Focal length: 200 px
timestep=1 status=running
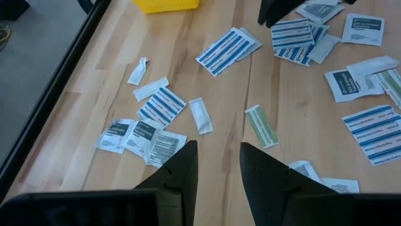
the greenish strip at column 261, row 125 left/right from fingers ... 2.7 inches right
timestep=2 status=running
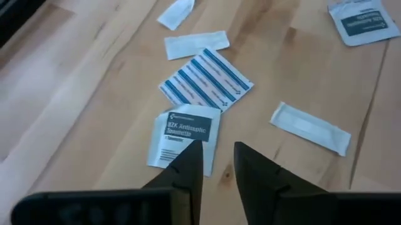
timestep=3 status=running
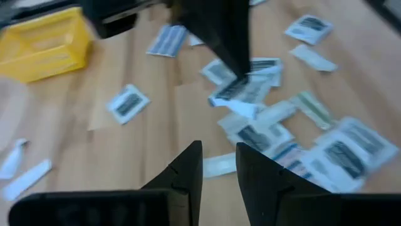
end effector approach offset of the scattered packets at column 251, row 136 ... 4.6 inches
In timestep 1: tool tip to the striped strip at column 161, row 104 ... 9.1 inches
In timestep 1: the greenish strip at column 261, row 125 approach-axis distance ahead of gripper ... 6.2 inches
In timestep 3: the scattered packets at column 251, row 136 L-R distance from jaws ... 1.8 inches right
